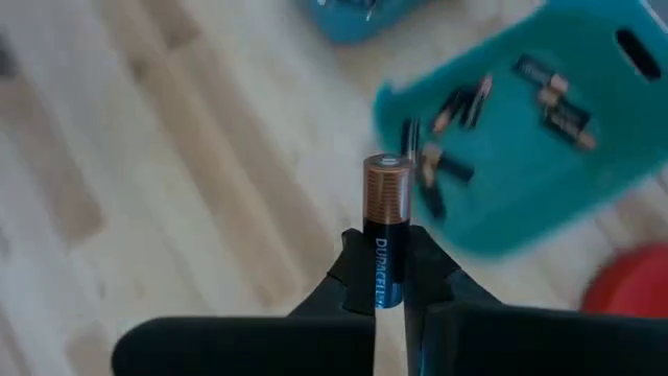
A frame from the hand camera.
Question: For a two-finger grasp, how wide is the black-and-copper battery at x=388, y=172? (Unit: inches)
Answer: ~0.5 in.

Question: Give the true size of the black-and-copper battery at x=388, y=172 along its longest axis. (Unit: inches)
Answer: ~1.6 in.

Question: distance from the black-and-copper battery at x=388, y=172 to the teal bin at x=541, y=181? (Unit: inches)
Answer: ~10.2 in.

